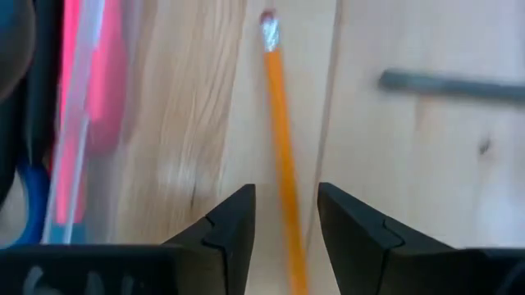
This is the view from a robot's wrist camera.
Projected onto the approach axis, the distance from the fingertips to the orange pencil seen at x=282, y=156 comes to 1.7 centimeters.
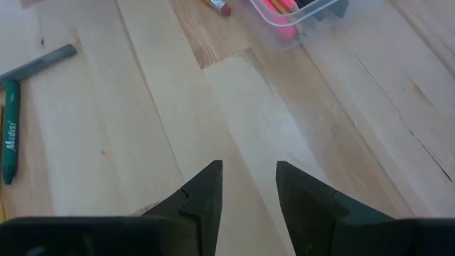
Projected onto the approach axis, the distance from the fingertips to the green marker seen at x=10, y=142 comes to 6.8 centimeters.
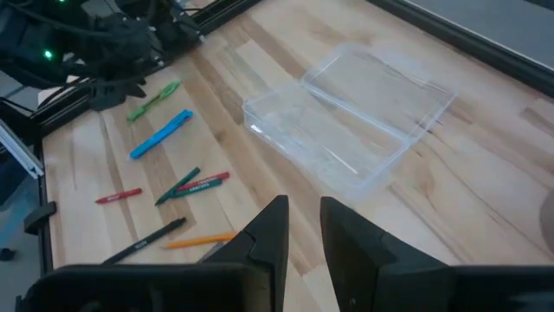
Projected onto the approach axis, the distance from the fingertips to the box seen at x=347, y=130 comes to 31.6 centimeters.
